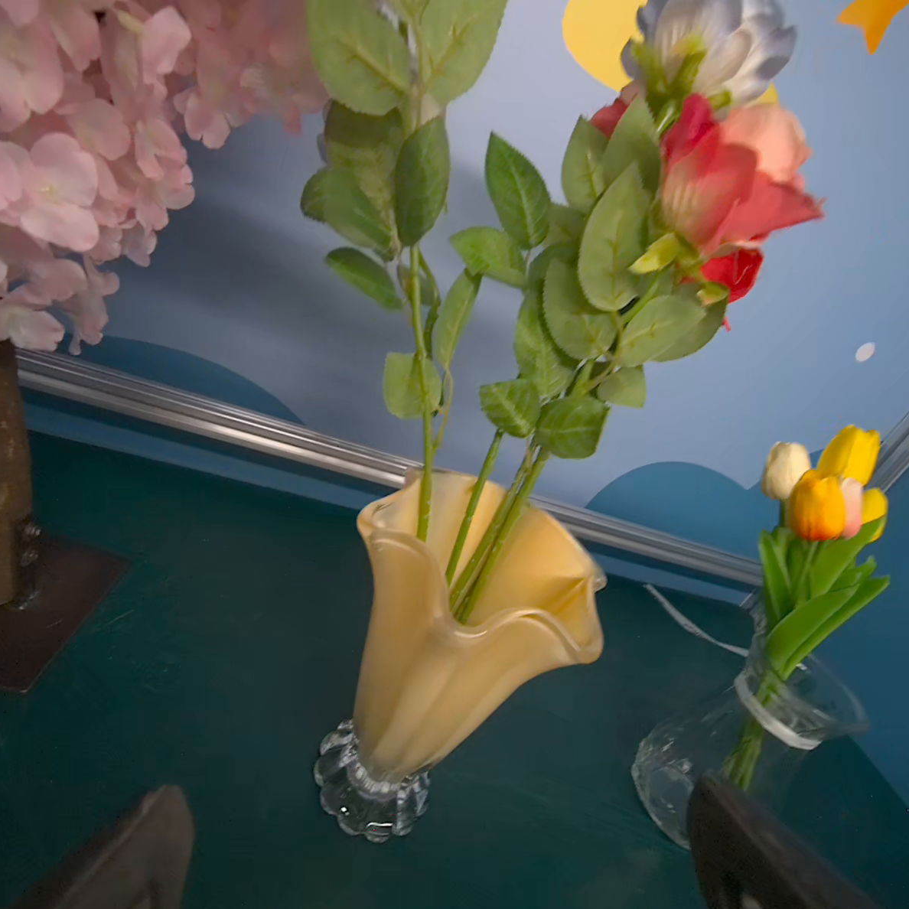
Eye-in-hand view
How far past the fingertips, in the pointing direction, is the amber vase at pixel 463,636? Around 13.2cm forward.
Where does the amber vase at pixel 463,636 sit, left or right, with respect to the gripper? Right, no doubt.
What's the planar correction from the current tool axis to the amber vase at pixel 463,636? It's 1.1cm right and 8.7cm down.
